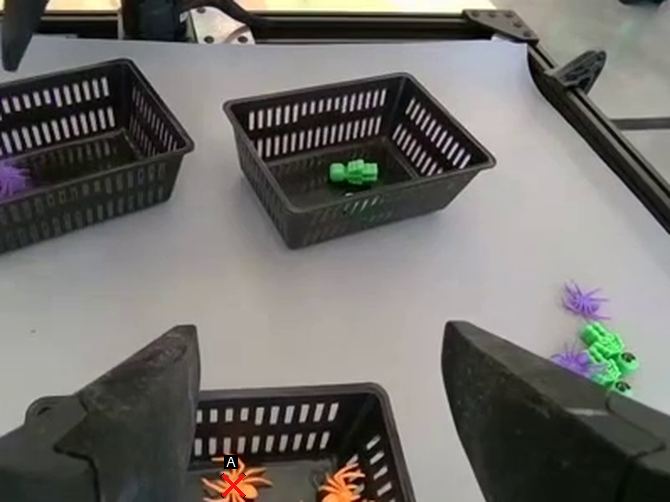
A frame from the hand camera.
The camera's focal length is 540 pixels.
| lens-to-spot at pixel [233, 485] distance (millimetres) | 259 |
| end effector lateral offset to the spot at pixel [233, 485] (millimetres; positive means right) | -26 |
